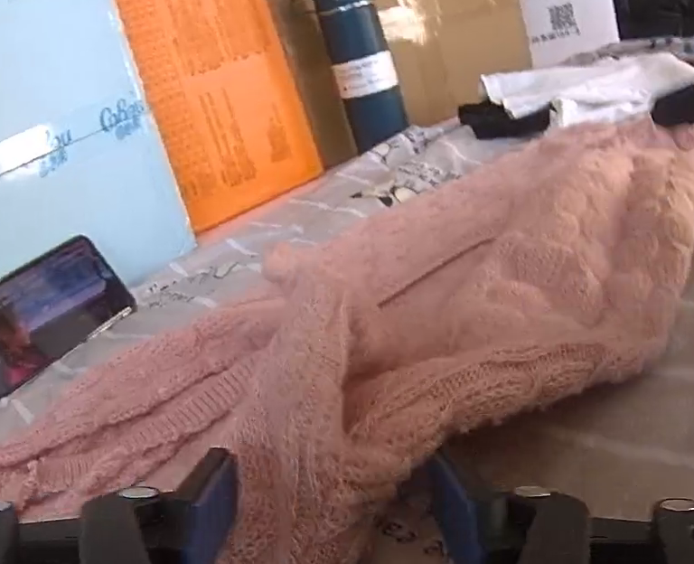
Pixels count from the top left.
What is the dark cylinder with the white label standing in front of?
A brown cardboard box
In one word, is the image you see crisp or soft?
Soft
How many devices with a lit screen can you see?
Just one
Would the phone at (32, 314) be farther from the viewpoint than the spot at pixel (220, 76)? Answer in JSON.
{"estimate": false}
